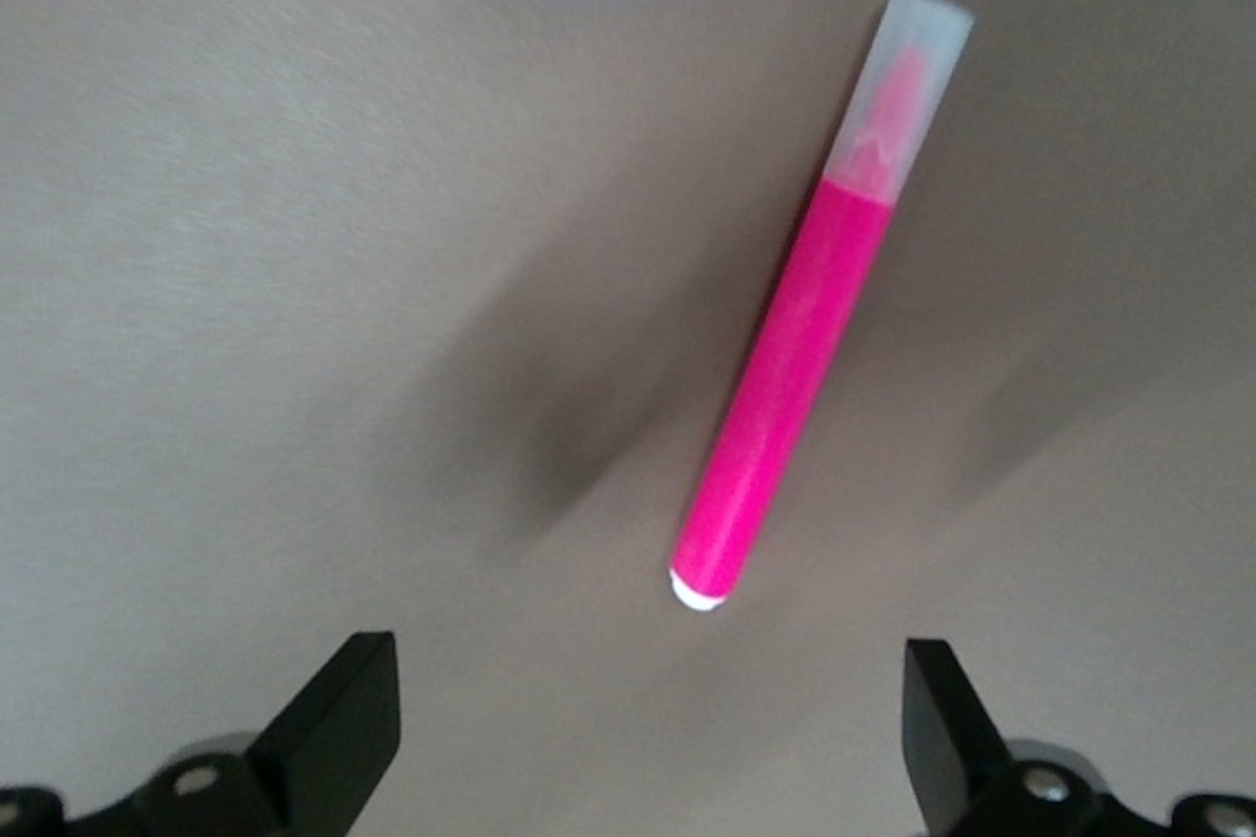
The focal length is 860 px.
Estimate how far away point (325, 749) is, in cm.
12.1
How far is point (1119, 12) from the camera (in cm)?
15.8
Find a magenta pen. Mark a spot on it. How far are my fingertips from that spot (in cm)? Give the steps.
Where the fingertips would meet: at (659, 658), depth ≈ 16.4 cm
Magenta pen: at (919, 41), depth ≈ 15.1 cm
Forward = object depth − fingertip depth = 15.1 − 16.4 = -1.3 cm
Right of the fingertips ≈ 4.7 cm
Down from the fingertips ≈ -11.4 cm
Total distance = √(forward² + right² + down²) = √((-1.3)² + 4.7² + (-11.4)²) = 12.4 cm
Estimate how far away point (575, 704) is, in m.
0.21
